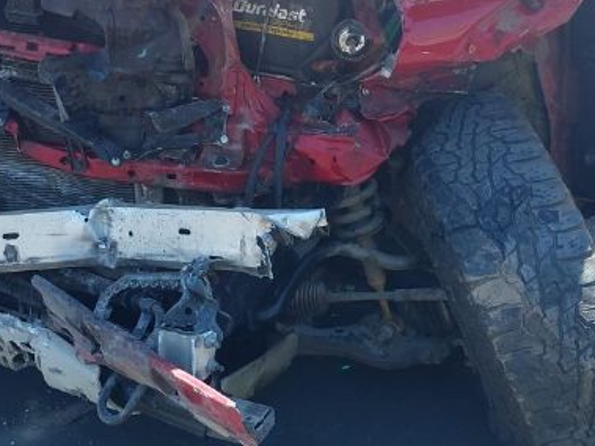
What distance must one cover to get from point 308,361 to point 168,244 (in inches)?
41.3

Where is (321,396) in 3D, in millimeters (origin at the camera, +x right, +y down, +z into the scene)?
(71, 522, 3389)

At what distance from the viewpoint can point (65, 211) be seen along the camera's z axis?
9.18 feet

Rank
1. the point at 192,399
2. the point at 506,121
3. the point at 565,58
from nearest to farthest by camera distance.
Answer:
the point at 192,399
the point at 506,121
the point at 565,58

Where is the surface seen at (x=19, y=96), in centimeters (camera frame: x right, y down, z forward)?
(-73, -33, 286)

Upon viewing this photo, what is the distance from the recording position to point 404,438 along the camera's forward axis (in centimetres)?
315

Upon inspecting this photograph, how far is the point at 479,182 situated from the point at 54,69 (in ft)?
3.65

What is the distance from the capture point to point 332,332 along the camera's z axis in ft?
10.1

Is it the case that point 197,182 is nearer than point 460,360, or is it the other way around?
point 197,182

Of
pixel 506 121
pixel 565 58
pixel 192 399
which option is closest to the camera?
pixel 192 399

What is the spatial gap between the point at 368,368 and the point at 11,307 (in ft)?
3.70

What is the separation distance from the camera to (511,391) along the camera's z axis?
2.80 metres

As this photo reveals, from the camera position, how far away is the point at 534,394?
2.80m

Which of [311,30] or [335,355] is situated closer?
[311,30]

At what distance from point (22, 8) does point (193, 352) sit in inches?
42.4

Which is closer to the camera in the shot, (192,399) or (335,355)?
(192,399)

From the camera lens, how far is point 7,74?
290 cm

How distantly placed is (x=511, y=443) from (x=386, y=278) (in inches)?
21.8

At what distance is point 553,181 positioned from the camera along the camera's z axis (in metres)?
2.84

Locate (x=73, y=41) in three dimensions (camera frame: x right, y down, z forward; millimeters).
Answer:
(-582, -469, 2804)

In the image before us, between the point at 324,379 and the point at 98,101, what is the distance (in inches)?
47.8

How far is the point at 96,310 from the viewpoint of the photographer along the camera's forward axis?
272cm

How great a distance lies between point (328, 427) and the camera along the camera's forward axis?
321 cm
